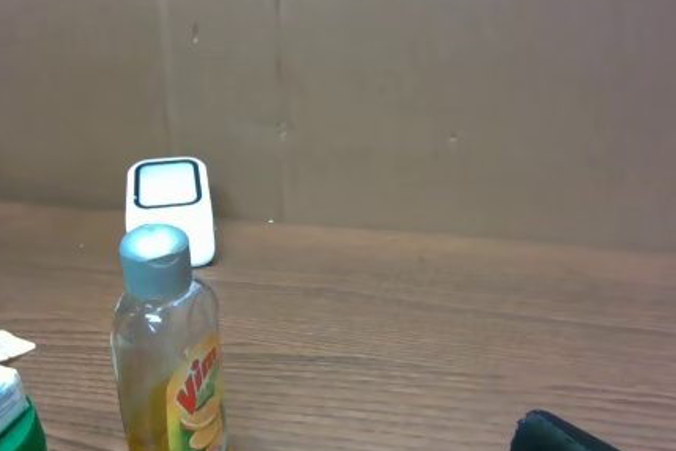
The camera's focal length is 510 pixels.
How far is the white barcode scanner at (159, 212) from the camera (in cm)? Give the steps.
Actual size: about 8.8 cm
Edges: (126, 212), (211, 212)
Size in pixels = 211 - 126 = 85 px
Depth = focal length * actual size / size in pixels = 510 * 8.8 / 85 = 52.8 cm
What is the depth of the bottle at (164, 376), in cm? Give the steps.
Actual size: about 5.1 cm
Edges: (117, 381), (222, 370)
Size in pixels = sqrt((222 - 117)^2 + (381 - 370)^2) = 106 px
Depth = focal length * actual size / size in pixels = 510 * 5.1 / 106 = 24.5 cm
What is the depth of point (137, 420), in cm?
24.9
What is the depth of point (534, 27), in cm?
49.6
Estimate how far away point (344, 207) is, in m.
0.627
